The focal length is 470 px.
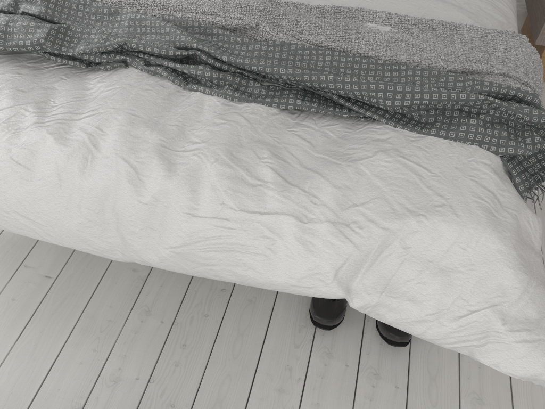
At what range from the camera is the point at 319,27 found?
1.52 m

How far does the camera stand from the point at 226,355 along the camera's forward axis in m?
1.40

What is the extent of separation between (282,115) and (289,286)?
493mm

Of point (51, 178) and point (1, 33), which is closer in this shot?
point (51, 178)

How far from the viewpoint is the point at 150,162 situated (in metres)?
1.20

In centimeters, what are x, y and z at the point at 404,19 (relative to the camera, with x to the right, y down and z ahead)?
(44, -61, 156)

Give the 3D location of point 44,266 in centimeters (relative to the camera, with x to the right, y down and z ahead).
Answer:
(-77, 21, 159)

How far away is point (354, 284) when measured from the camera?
1117mm

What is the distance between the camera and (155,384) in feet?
4.39

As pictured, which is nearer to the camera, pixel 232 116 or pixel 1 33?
pixel 232 116

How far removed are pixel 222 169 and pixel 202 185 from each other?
6 cm

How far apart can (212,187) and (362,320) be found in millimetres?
671

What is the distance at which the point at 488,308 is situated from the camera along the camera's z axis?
1042mm

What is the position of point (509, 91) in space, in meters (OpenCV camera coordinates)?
(0.62, -0.29, 1.22)

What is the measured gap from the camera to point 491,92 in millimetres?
1236

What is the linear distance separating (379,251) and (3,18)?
1.32 m

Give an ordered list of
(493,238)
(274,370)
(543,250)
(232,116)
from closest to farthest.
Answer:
(493,238) → (232,116) → (274,370) → (543,250)

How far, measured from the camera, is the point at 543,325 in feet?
3.43

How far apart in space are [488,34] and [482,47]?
0.21 feet

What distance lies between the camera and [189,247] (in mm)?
1161

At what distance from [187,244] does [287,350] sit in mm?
491

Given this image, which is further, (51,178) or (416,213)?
(51,178)

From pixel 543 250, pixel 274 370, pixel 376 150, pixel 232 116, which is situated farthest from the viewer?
pixel 543 250
